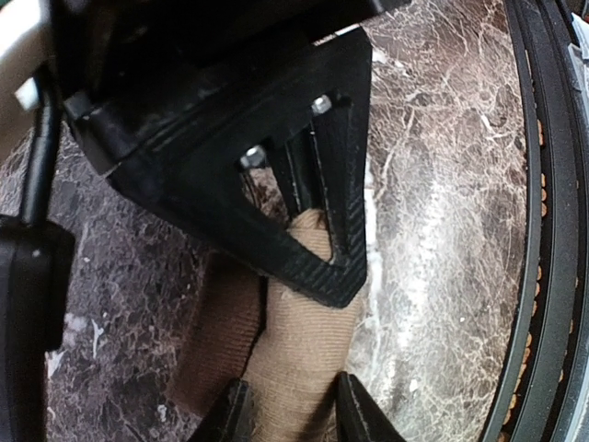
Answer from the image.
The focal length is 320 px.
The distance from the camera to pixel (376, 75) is 0.149 metres.
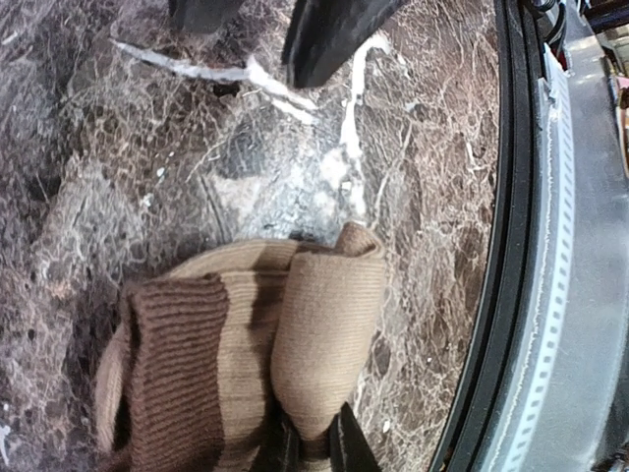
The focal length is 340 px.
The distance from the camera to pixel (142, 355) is 0.062 metres.
